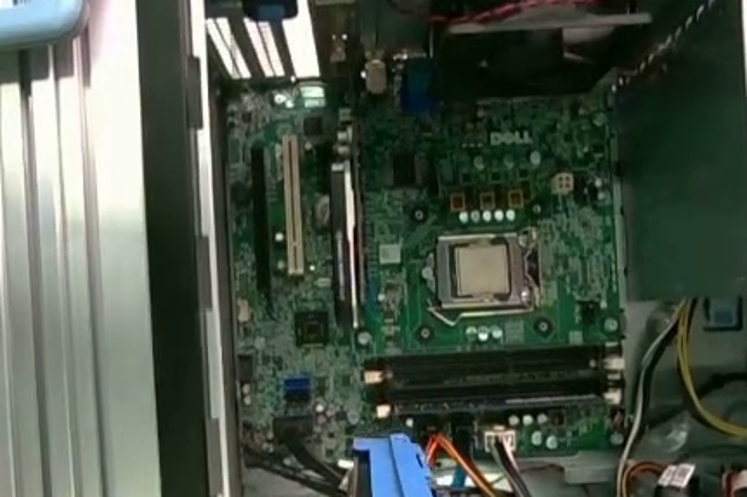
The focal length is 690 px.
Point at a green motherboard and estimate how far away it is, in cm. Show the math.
Position in the image: (423, 257)
Opposite edges: (234, 272), (619, 269)
Span in the image = √((619 - 234)² + (272 - 269)²) = 385 px
Physical span ≈ 24.4 cm
Depth = focal length · physical span / span in the image = 690 · 24.4 / 385 = 43.7 cm
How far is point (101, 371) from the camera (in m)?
0.454
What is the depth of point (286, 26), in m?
0.357
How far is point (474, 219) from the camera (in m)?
0.428
